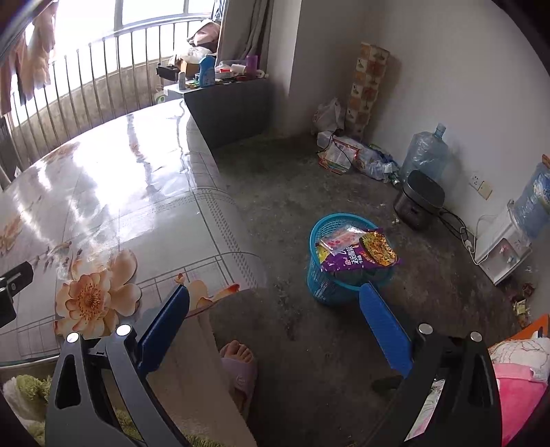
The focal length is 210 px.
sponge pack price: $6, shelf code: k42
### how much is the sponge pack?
$6

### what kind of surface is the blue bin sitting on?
it's sitting on a dark grey floor.

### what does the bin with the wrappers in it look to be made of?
blue plastic

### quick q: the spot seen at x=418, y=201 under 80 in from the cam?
Yes.

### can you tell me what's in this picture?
a robot gripper's blue-padded fingers are in front of a room with a shiny floral-covered table, a blue bin holding colourful wrappers, and large clear water bottles by the wall.

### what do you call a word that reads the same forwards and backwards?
it's called a palindrome.

